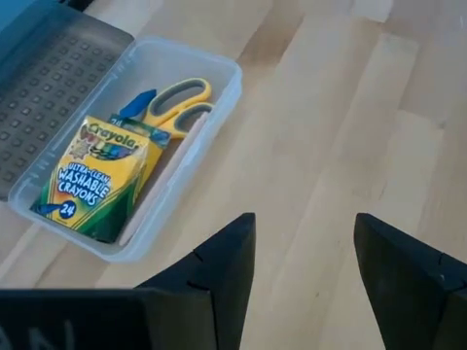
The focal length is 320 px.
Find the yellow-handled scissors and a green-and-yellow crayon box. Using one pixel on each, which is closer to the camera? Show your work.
Yellow-handled scissors: pixel (171, 121), depth ≈ 32.3 cm
Green-and-yellow crayon box: pixel (109, 159), depth ≈ 27.9 cm
Comparison: 27.9 < 32.3
Closer to the camera: green-and-yellow crayon box
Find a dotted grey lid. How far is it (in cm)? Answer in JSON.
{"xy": [12, 126], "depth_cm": 33.9}
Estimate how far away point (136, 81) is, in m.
0.35
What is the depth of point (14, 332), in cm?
3.6
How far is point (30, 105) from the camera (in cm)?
34.9
